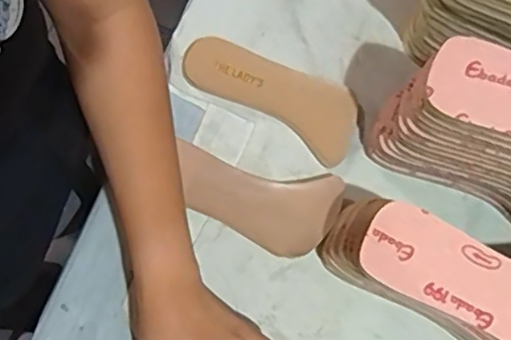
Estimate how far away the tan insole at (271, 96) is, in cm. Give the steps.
Opposite edges: (189, 44), (352, 143)
Actual span ≈ 16.4 cm
Apparent span = sqrt((352 - 189)^2 + (143 - 44)^2) = 191 px
Focal length ≈ 620 px
Distance from the camera = focal length * actual span / apparent span = 620 * 16.4 / 191 = 53.2 cm
